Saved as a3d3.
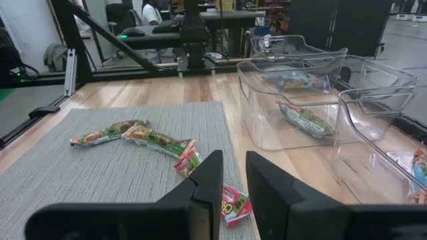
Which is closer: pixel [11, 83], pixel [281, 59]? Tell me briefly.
Looks like pixel [281, 59].
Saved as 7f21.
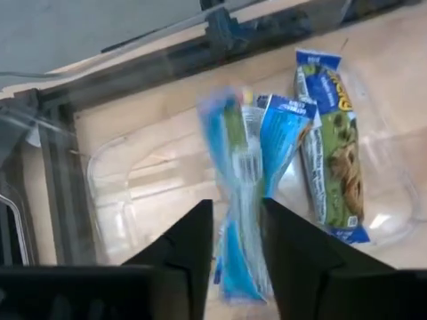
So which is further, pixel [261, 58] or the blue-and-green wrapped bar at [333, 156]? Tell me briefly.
The more distant is pixel [261, 58].
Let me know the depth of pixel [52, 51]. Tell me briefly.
It's 0.265 meters away.
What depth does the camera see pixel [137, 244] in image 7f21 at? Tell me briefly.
Maybe 0.215 meters.
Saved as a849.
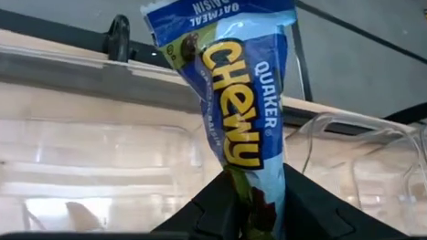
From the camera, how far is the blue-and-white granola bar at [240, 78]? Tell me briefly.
The camera is 0.072 meters from the blue-and-white granola bar at [240, 78].
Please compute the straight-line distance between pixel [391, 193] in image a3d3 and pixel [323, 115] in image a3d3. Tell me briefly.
0.146 meters
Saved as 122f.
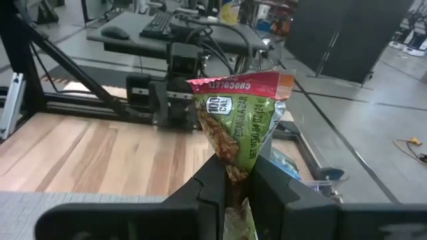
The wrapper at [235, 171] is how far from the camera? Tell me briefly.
It's about 0.088 meters away.
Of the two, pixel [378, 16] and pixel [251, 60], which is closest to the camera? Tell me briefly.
Pixel [251, 60], it seems.
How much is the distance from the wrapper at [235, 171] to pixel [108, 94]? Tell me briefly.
Roughly 0.553 meters in a straight line.
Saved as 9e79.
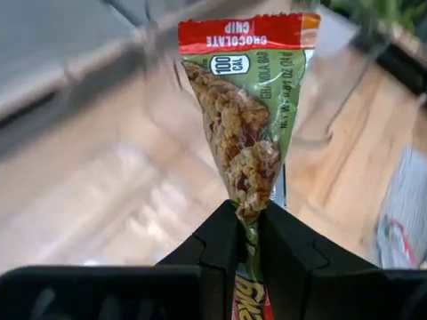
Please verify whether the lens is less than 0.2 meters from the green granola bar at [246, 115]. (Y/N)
Y
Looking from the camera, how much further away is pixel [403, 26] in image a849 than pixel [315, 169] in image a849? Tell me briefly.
Estimated 2.637 meters.
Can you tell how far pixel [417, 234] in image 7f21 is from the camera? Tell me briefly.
Pixel [417, 234] in image 7f21 sits about 0.190 meters away.
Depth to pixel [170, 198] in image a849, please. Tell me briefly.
Maybe 0.263 meters.
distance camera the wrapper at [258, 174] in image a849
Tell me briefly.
Close to 0.075 meters.
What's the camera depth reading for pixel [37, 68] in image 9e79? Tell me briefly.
Close to 0.265 meters.
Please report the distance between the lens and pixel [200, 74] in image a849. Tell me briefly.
Approximately 0.077 meters.
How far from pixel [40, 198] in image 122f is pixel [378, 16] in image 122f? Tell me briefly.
I get 5.133 meters.
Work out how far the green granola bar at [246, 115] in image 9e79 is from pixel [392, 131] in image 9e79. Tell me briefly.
I get 0.410 meters.
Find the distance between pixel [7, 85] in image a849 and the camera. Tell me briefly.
Around 0.240 meters.
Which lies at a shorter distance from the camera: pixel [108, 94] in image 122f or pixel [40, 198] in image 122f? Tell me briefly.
It looks like pixel [40, 198] in image 122f is nearer.
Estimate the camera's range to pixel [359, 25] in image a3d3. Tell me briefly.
Around 4.347 meters.
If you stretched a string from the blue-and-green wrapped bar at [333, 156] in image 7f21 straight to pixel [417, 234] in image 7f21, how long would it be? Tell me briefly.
Approximately 0.080 meters.
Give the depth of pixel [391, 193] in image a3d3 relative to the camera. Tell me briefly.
0.270 meters, roughly.
